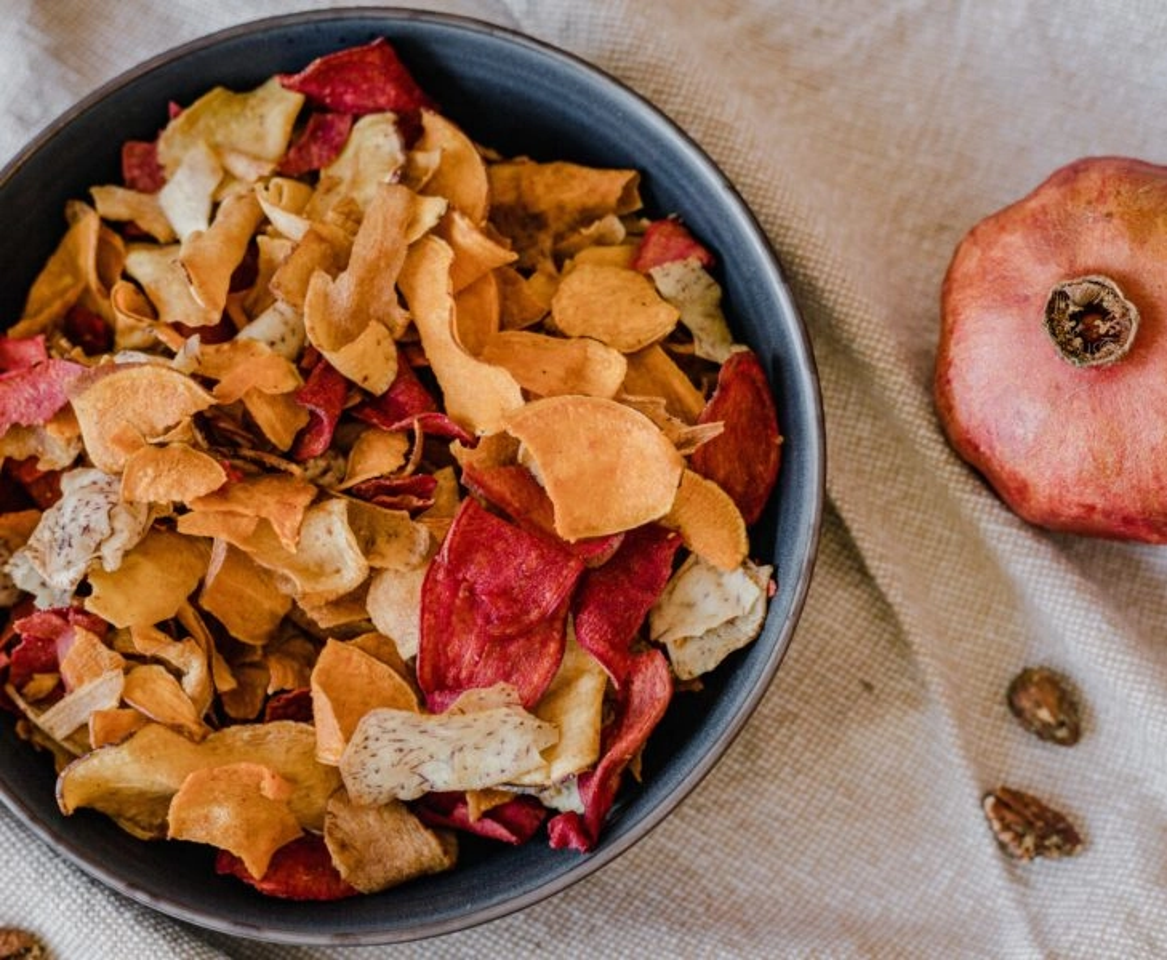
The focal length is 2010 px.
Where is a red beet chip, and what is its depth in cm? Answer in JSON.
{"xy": [493, 608], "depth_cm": 41.7}
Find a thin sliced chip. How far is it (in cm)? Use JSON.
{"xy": [175, 756], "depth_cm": 42.1}
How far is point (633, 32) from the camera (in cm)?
48.3
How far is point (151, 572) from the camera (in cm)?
42.3
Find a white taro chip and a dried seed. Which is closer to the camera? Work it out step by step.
White taro chip: pixel (441, 752), depth: about 41.7 cm
Dried seed: pixel (1030, 826), depth: about 49.5 cm
Compare the depths: 41.7 < 49.5
Answer: white taro chip
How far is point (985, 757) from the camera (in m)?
0.503
